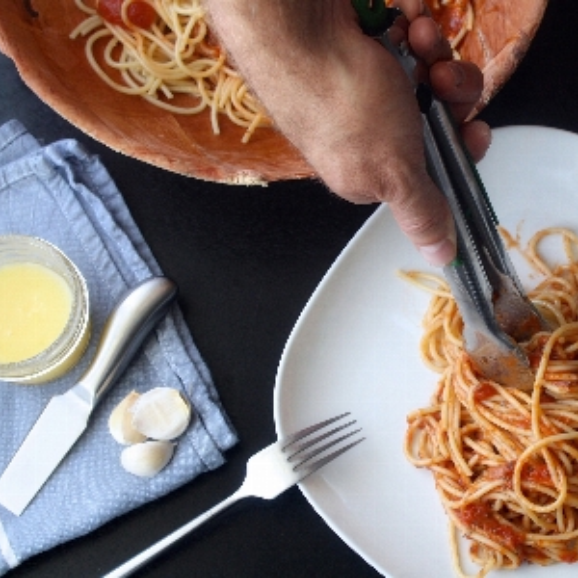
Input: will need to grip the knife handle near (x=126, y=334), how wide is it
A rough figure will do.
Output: 23 millimetres
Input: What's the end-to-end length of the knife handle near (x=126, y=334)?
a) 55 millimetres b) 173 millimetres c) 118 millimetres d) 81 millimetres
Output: d)
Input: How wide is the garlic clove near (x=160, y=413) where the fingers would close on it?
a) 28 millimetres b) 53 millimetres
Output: a)
